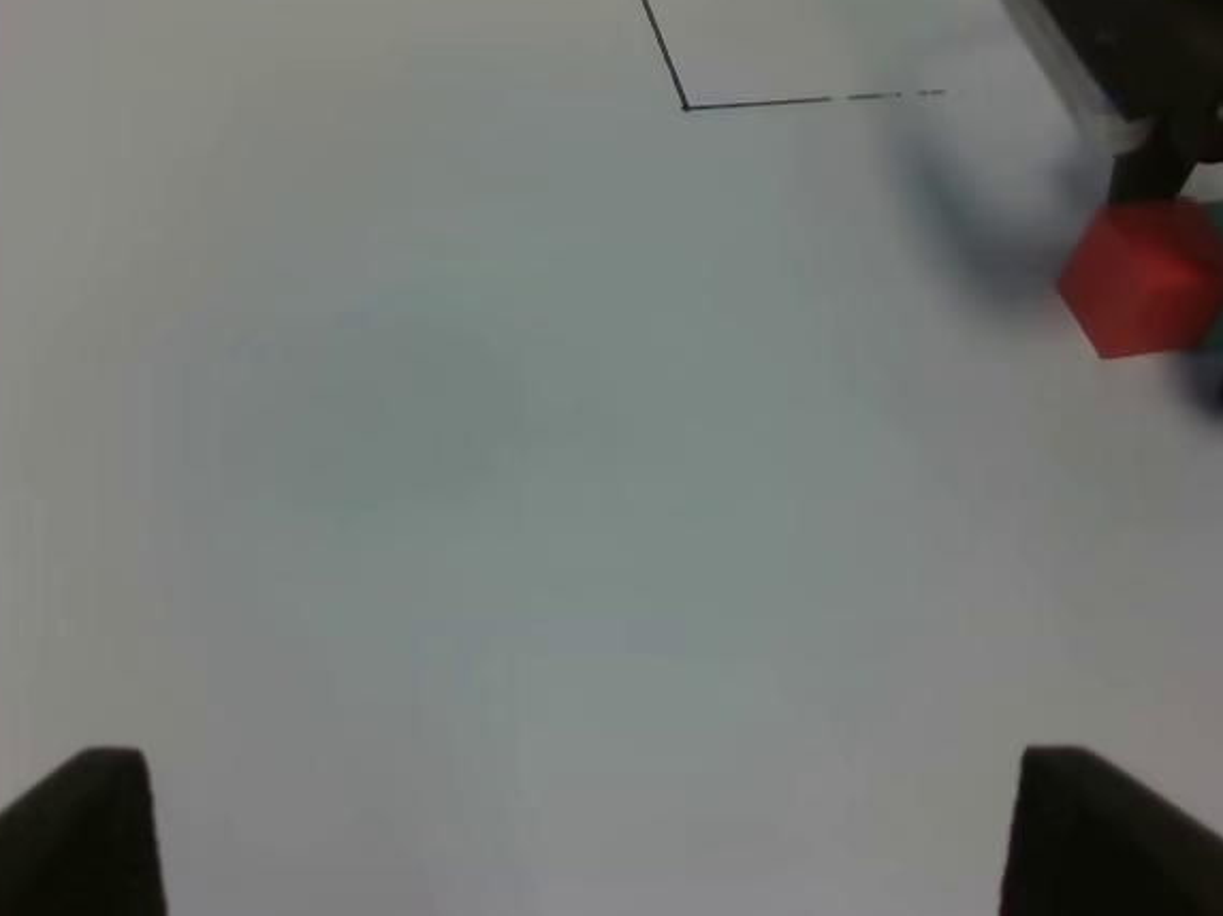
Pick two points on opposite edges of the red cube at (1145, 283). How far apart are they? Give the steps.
Actual size: about 4.4 cm
Edge pixels: (1145, 203), (1145, 355)
Size in the image = 355 - 203 = 152 px
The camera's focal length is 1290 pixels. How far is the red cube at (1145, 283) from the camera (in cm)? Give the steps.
Depth = focal length * actual size / size in the image = 1290 * 4.4 / 152 = 37.3 cm
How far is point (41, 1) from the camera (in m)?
0.440
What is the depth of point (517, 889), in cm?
28.4
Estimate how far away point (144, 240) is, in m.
0.382
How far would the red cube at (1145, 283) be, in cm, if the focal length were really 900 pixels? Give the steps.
Depth = focal length * actual size / size in the image = 900 * 4.4 / 152 = 26.1 cm
